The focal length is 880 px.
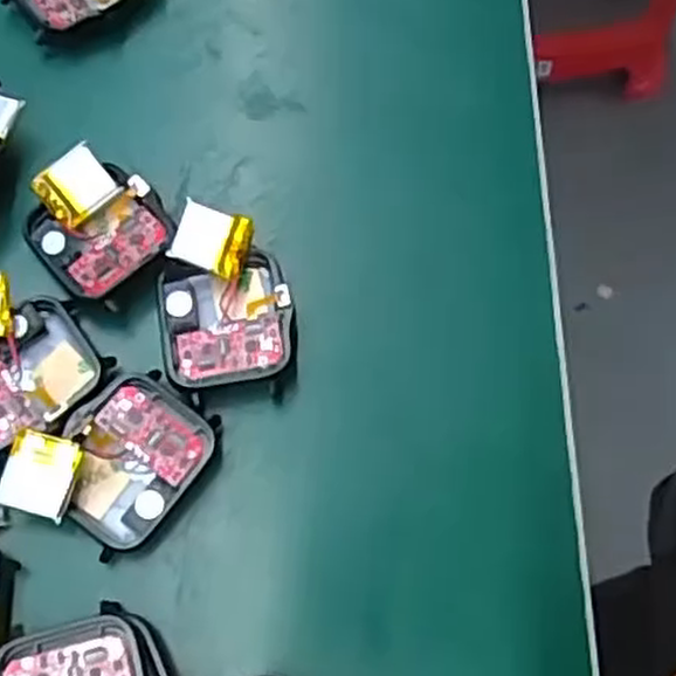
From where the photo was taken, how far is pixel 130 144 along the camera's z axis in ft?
0.935

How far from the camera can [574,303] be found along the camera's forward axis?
3.569 feet

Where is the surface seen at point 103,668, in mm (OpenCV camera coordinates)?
(-58, 81, 214)

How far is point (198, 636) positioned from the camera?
0.234 metres

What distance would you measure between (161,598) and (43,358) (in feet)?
0.259

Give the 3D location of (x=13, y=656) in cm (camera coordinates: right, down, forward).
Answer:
(-8.0, 7.9, 21.3)

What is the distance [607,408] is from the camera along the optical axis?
3.380 feet

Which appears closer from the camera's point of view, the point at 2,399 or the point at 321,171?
the point at 2,399

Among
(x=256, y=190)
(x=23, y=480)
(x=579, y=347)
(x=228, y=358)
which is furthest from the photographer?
(x=579, y=347)

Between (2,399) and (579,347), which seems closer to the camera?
(2,399)

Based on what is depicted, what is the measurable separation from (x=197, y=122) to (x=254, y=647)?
166 millimetres

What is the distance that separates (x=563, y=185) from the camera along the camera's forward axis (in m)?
1.139

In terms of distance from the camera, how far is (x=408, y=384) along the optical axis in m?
0.264

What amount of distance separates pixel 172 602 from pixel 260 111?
0.520 feet

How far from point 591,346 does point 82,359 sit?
35.23 inches

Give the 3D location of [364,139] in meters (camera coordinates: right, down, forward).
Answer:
(0.009, -0.066, 0.294)

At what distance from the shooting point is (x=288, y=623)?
240 millimetres

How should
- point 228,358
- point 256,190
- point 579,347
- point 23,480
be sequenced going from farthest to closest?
1. point 579,347
2. point 256,190
3. point 228,358
4. point 23,480

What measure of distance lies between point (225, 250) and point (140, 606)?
4.03 inches

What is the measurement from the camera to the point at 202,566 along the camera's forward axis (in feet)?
0.789

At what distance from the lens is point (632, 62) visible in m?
1.084

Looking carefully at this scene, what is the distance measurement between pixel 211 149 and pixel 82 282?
0.064 meters

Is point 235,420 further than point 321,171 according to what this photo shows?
No
